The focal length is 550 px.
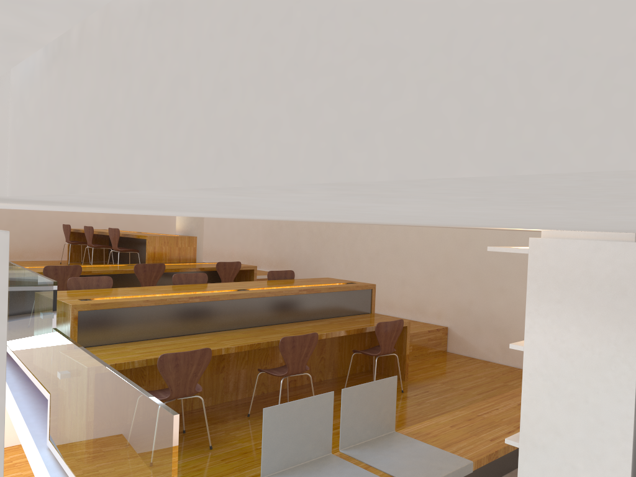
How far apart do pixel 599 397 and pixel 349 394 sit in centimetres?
150

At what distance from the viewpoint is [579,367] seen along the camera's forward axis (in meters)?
1.72

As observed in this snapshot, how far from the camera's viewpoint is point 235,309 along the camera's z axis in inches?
187

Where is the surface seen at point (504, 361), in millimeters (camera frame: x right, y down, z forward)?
(2161, 1427, 6377)

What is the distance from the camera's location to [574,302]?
5.69 feet

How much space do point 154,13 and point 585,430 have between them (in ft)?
6.06

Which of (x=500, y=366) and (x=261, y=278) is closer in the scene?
(x=500, y=366)

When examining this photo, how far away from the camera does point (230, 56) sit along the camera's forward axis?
204mm

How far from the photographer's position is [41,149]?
0.37m

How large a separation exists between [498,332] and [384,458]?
13.1 feet

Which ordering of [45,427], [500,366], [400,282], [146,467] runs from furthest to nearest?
[400,282] > [500,366] > [45,427] > [146,467]

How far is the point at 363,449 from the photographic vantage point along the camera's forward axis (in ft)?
9.70

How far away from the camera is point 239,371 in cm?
476

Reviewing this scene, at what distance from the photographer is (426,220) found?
2.76 ft

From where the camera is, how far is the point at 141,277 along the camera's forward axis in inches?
252

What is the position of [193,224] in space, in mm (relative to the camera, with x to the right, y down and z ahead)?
(-1917, -215, 8478)

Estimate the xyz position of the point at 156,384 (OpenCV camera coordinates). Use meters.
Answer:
(-1.24, 1.12, 4.24)

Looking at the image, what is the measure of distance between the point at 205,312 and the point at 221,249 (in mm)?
6323

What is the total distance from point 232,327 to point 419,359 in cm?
266

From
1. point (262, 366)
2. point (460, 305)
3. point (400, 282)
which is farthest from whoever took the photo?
point (400, 282)

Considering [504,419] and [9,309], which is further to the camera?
[9,309]

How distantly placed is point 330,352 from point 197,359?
6.98 ft

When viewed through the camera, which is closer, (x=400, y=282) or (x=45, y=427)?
(x=45, y=427)
